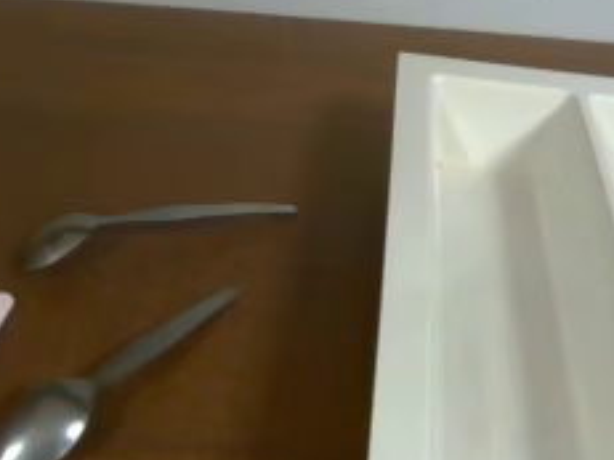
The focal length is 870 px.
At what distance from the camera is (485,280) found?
39.1 centimetres

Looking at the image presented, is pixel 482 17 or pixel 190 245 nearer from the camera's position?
pixel 190 245

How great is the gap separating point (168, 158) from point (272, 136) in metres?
0.06

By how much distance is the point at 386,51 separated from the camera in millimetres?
576

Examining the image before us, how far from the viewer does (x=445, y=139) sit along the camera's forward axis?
0.46 m

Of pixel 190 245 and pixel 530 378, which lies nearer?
pixel 530 378

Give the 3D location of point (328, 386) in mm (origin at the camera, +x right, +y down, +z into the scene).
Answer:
(7, 59, 329)

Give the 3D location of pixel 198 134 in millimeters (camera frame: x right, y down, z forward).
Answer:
(-61, -53, 472)

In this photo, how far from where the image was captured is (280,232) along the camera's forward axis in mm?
405

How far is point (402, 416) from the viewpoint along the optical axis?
0.848 ft

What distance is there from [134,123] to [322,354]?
199mm

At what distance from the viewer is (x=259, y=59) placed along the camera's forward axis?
1.809ft

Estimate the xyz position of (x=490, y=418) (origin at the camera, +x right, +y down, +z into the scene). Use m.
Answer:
(0.067, 0.070, 0.326)

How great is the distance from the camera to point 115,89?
508 mm

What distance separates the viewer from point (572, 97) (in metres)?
0.45

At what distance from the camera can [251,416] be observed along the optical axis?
31.5cm

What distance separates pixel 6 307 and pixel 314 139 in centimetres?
19.7

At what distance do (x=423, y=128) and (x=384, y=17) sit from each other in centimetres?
23.6

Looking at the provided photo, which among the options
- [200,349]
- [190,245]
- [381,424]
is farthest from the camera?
[190,245]

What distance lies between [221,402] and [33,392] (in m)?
0.07

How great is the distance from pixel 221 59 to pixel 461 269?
234mm

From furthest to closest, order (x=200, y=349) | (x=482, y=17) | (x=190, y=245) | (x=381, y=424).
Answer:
1. (x=482, y=17)
2. (x=190, y=245)
3. (x=200, y=349)
4. (x=381, y=424)
